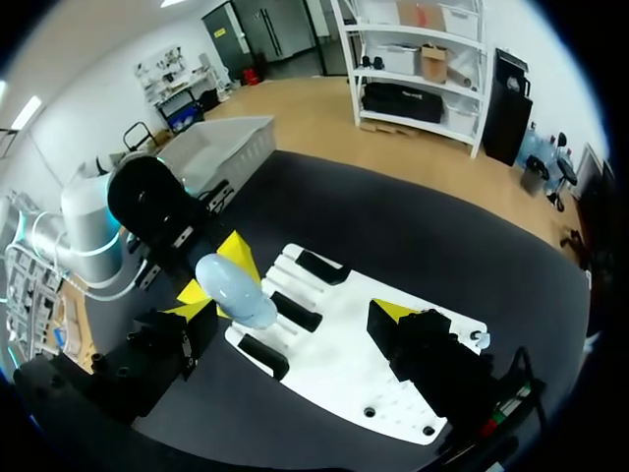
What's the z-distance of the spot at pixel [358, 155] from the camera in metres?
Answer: 1.534 m.
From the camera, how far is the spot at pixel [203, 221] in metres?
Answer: 0.186 m.
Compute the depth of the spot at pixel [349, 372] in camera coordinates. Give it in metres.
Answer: 0.180 m.
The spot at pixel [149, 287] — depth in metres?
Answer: 0.309 m.
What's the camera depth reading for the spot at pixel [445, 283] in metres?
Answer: 0.209 m.
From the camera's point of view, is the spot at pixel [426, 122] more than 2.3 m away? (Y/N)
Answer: N.
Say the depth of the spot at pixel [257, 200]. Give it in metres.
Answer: 0.366 m.
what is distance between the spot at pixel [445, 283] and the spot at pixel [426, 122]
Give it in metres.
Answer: 1.782 m.
